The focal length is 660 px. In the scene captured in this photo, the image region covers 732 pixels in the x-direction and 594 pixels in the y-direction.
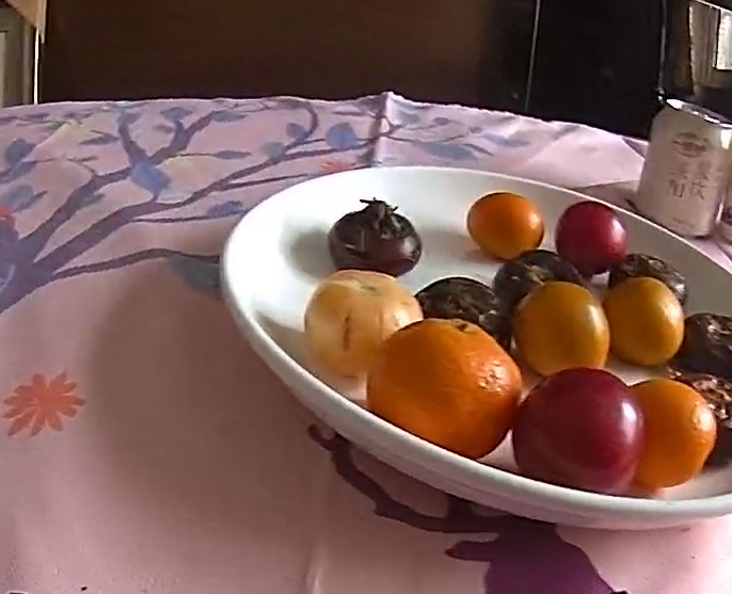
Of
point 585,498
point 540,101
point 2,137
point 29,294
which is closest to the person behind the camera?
point 585,498

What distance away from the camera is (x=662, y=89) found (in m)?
1.085

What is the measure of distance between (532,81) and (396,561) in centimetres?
106.6

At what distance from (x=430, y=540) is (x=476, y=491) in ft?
0.082

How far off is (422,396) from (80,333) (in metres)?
0.153

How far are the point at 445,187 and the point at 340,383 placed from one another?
177 millimetres

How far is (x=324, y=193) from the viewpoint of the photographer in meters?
0.328

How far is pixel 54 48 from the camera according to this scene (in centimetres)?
103.0

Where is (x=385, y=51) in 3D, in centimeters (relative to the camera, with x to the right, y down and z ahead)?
(4.0, -43.9, 111.4)

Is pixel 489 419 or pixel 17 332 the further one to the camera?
pixel 17 332

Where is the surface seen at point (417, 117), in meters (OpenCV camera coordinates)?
(0.047, -0.162, 0.576)

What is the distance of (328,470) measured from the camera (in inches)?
7.98

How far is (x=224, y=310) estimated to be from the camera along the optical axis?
0.277 m

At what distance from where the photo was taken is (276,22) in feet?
3.532

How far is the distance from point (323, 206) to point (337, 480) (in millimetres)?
162

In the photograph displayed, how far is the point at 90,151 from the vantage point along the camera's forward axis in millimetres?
447

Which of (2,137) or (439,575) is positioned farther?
(2,137)

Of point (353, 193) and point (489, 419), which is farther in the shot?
point (353, 193)

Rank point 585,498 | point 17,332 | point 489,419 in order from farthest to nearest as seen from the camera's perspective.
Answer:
point 17,332
point 489,419
point 585,498

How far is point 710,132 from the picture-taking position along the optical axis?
0.402 meters

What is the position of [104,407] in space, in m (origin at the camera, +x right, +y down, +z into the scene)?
(-0.092, 0.037, 0.216)

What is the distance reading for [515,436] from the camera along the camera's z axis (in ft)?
0.590

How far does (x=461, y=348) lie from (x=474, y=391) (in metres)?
0.013
